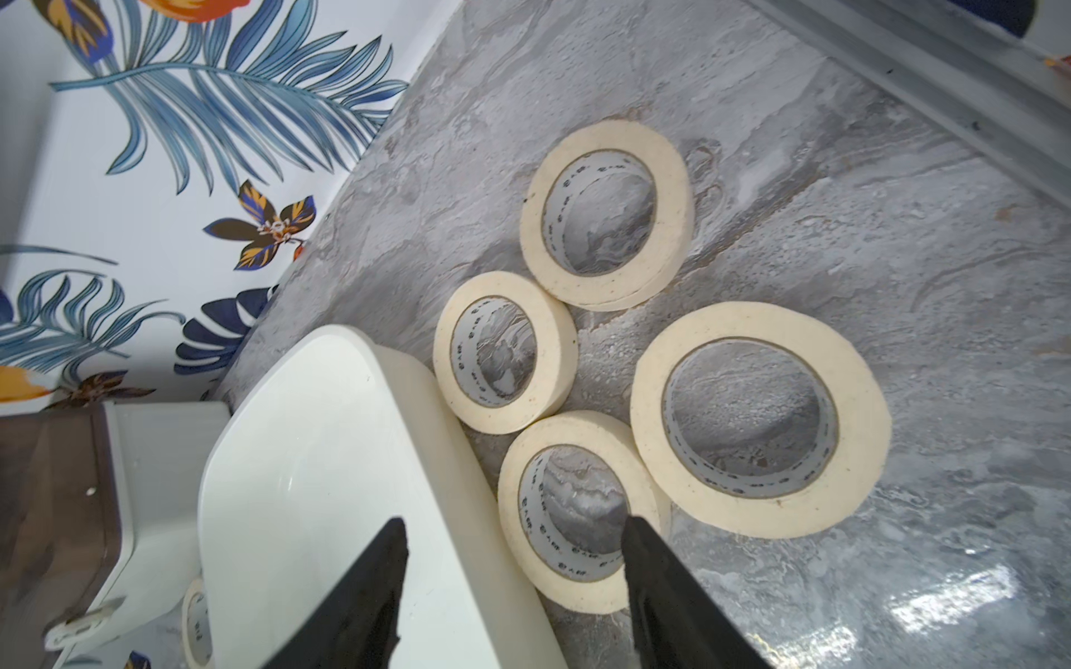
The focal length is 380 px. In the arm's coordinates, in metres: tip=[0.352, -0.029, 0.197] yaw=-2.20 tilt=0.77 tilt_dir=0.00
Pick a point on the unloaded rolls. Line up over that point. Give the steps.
Unloaded rolls: pixel (758, 419)
Where the gripper would land: (646, 450)
Offset right in the picture ≈ 0.060 m
Offset up in the picture ≈ 0.016 m
Picture right, in the arm's axes = (cos(yaw), sin(yaw)) = (cos(-2.20), sin(-2.20)) = (-0.589, -0.808)
Picture up, in the arm's axes = (-sin(yaw), cos(yaw)) = (0.808, -0.589)
Move = offset right * picture right + offset up * picture up = 0.060 * (-0.589, -0.808) + 0.016 * (0.808, -0.589) = (-0.022, -0.058) m
New position = tip + move = (0.352, -0.029) + (-0.022, -0.058) = (0.330, -0.087) m
Length of the move = sqrt((-0.022)^2 + (-0.058)^2) = 0.062 m
Lined up to begin with (within 0.02 m)? 0.062 >= 0.02, so no
